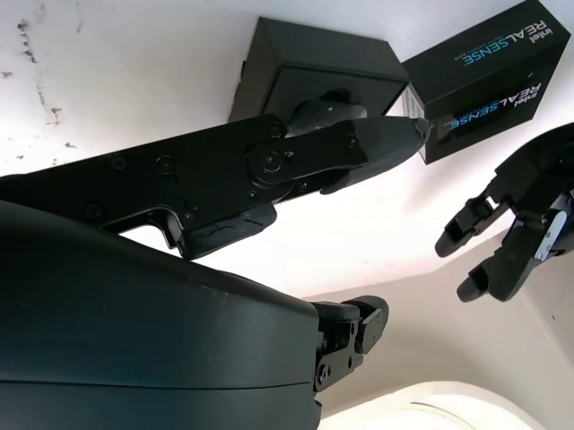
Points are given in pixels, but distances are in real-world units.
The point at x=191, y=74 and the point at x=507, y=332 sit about 48 inches from each other.
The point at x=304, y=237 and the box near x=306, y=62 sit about 12 inches from each other.
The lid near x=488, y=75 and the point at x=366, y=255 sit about 18 inches from each other.
